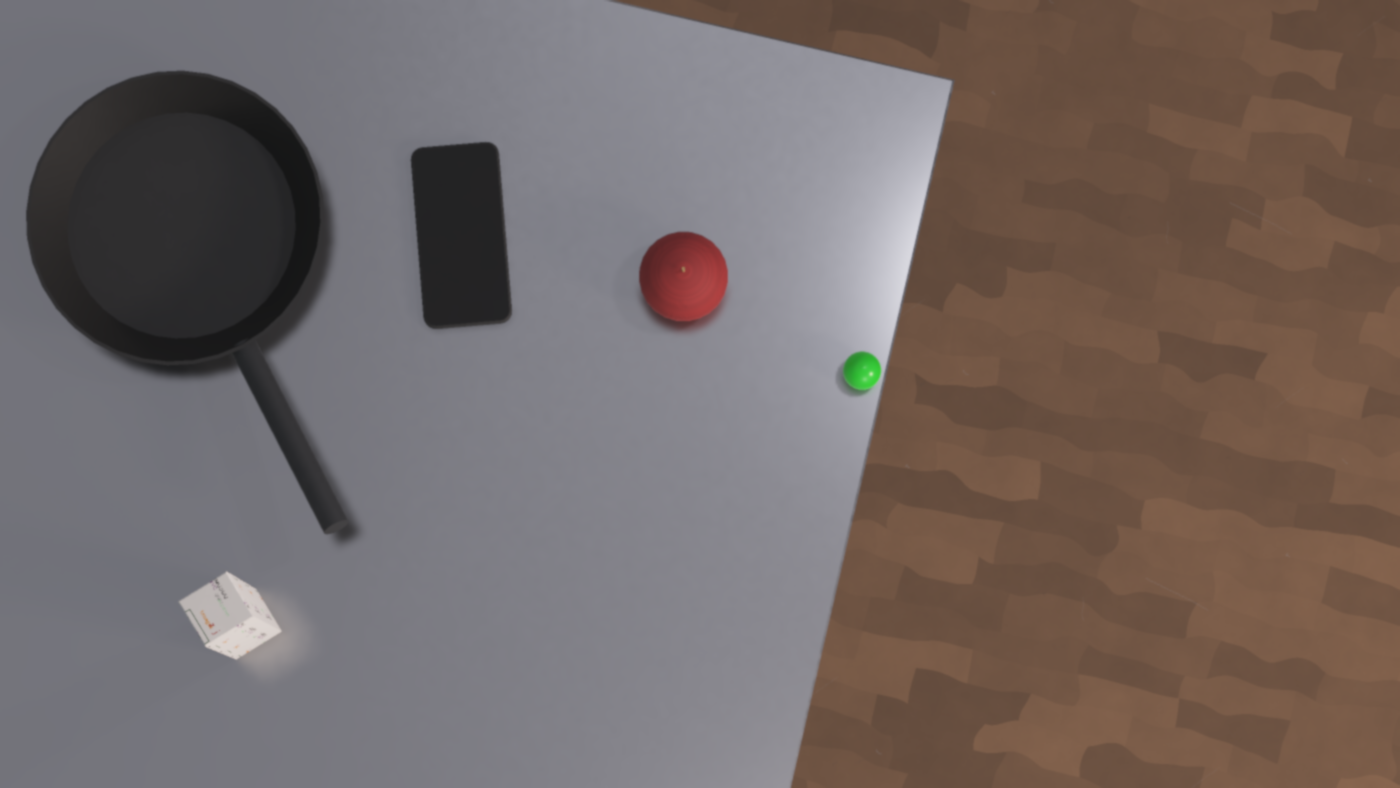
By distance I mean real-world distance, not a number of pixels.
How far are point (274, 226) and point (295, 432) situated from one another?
184 millimetres

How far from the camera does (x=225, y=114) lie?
3.261 metres

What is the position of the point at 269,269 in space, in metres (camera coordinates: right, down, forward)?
(-0.350, -0.101, 3.254)

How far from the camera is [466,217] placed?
3255mm

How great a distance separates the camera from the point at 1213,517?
3.904 metres

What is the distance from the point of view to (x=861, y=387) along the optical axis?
322.8cm

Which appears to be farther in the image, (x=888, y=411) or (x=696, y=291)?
(x=888, y=411)

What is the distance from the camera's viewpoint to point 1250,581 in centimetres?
389.7

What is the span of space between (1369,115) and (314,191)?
1.217 metres

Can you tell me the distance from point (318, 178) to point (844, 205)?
1.404 ft

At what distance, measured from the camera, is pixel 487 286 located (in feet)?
10.659

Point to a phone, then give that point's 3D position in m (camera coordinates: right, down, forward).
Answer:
(461, 235), at (-0.194, -0.129, 3.253)

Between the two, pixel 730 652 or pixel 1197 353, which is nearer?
pixel 730 652

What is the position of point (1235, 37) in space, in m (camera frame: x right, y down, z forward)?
(0.530, -0.353, 3.958)

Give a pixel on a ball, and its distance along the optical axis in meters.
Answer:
(862,370), 3.219 meters

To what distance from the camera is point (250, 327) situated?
3227 millimetres

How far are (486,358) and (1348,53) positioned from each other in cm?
112.1

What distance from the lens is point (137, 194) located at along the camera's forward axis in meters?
3.261

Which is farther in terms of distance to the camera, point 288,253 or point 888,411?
point 888,411
